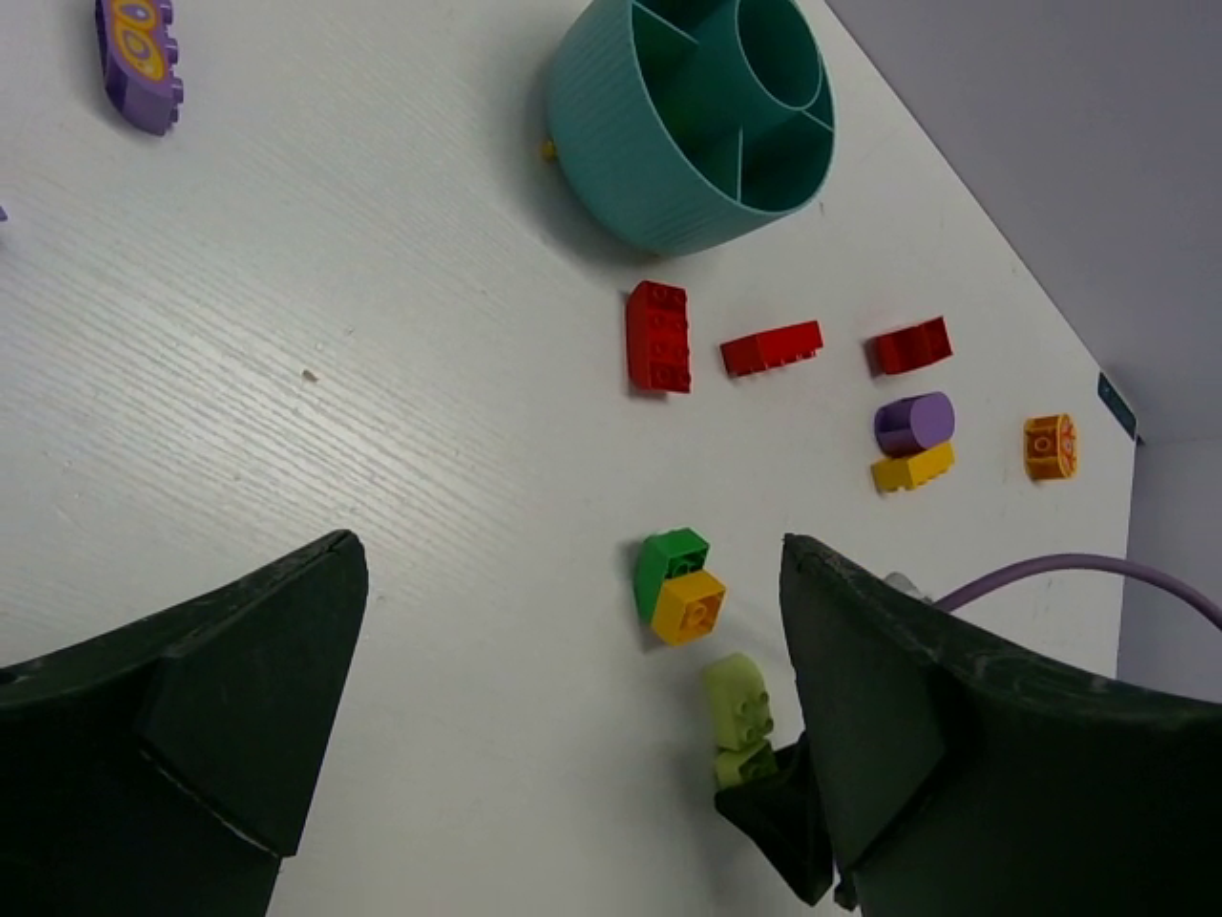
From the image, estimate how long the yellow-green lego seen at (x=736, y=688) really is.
0.053 m
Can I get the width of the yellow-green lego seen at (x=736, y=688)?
0.036 m
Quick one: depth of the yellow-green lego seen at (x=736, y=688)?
0.438 m
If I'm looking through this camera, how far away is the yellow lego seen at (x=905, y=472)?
0.547 m
